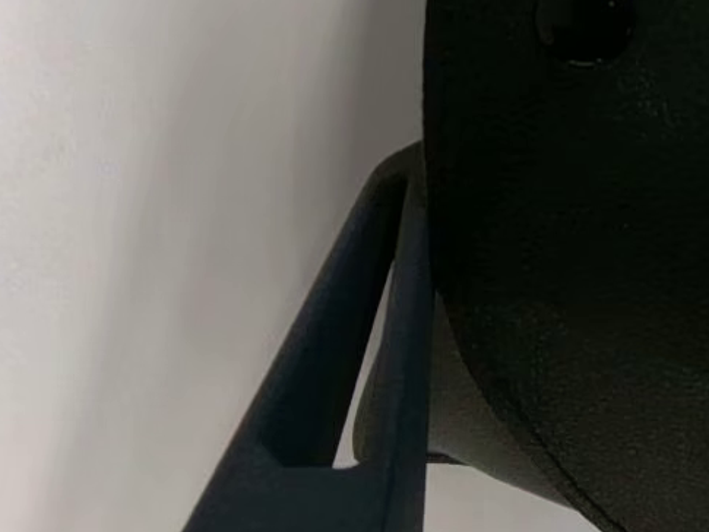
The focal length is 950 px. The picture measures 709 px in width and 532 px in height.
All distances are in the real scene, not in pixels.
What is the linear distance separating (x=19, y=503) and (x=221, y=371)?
0.040m

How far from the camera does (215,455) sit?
0.576 feet

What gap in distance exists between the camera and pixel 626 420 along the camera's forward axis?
0.112m

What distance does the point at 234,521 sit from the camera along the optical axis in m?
0.074

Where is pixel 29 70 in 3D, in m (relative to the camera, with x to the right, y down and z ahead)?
(-0.045, -0.028, 0.144)

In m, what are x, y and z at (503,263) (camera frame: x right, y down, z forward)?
(0.017, 0.000, 0.107)

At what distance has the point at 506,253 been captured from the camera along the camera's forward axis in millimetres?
106

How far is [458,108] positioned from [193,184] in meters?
0.065

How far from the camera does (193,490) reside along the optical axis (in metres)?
0.178

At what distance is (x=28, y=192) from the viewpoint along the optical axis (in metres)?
0.152

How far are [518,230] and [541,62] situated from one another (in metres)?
0.020

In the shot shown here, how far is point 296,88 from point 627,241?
0.067 meters

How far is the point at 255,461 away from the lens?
79mm

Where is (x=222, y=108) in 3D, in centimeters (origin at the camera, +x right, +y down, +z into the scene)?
(-1.9, -2.4, 14.9)

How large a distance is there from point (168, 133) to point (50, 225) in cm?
2.3

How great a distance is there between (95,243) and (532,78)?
0.085 m

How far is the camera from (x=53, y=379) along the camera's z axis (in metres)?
0.166

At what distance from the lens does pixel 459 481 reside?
184mm
